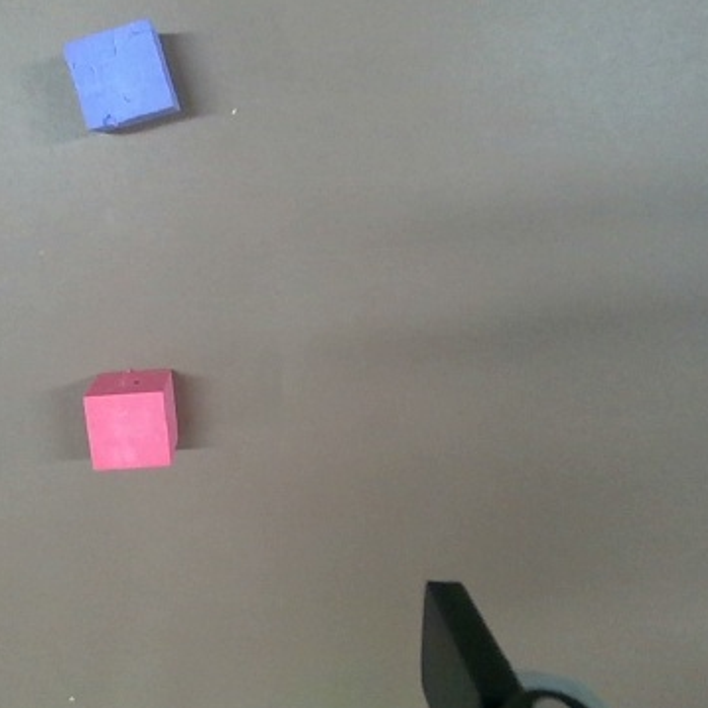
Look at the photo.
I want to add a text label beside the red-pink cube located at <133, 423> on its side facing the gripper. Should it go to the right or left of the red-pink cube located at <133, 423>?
right
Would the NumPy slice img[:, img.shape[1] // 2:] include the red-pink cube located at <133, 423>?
no
